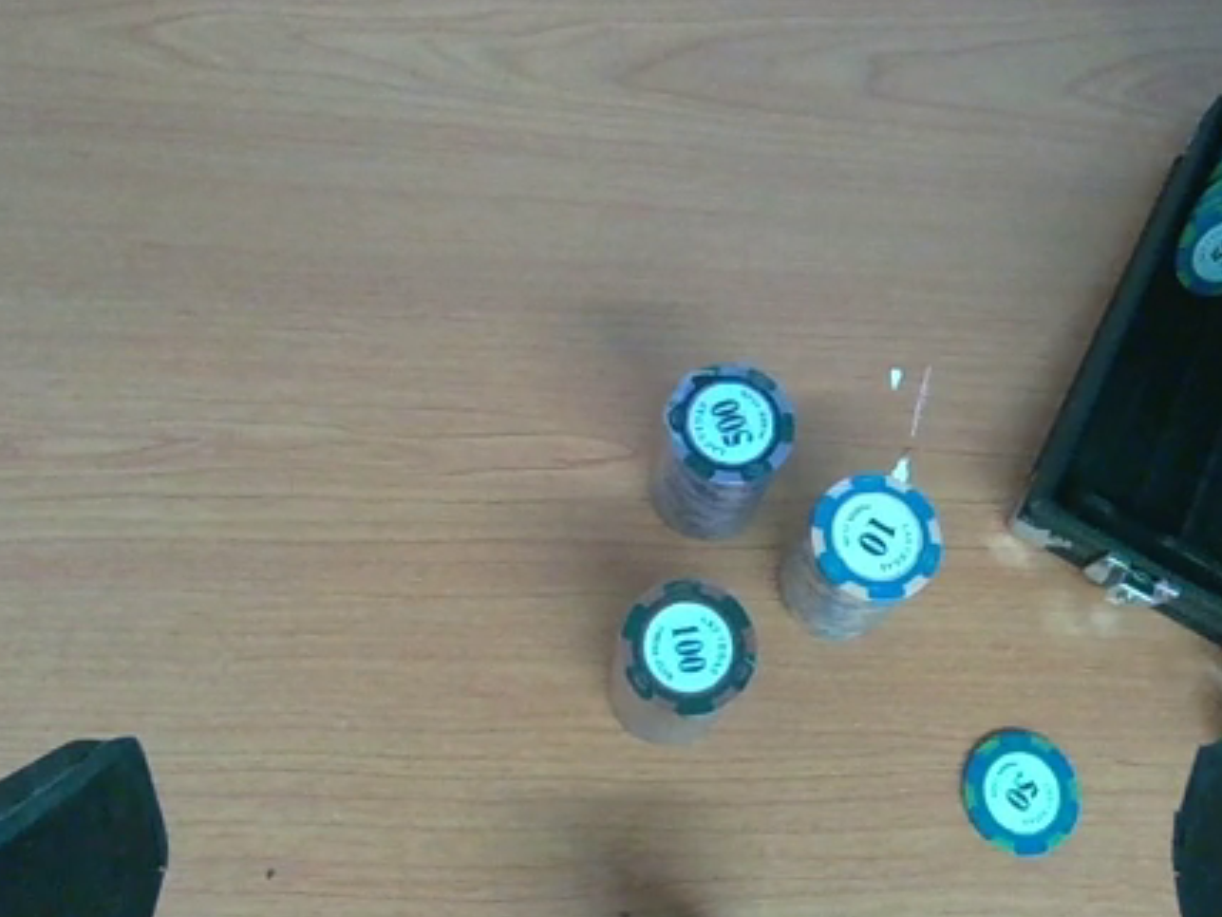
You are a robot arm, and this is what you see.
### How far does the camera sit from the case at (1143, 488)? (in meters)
Around 0.408 meters

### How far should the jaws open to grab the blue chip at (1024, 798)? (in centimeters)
Around 4.0 centimeters

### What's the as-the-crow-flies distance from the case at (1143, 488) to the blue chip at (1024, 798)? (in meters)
Around 0.121 meters

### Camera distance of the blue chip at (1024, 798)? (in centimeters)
Around 37.5 centimeters

